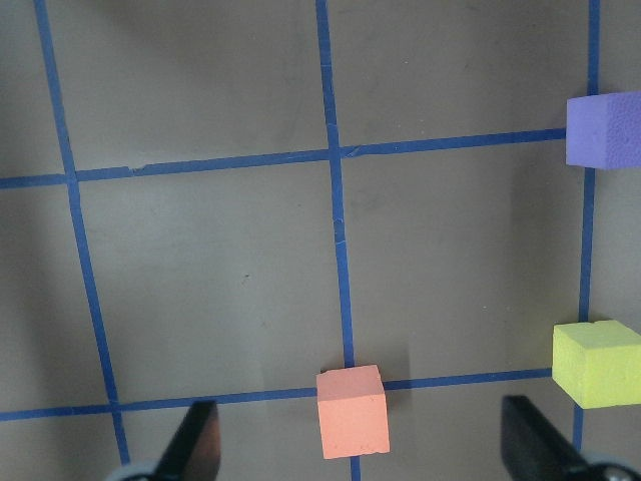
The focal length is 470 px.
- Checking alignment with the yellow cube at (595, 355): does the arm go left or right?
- Right.
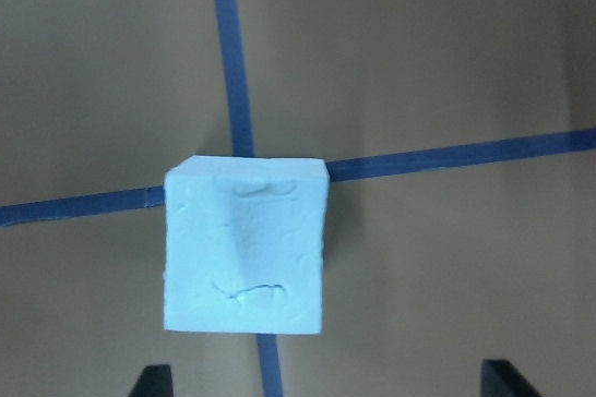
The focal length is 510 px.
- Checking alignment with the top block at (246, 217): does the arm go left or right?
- Left.
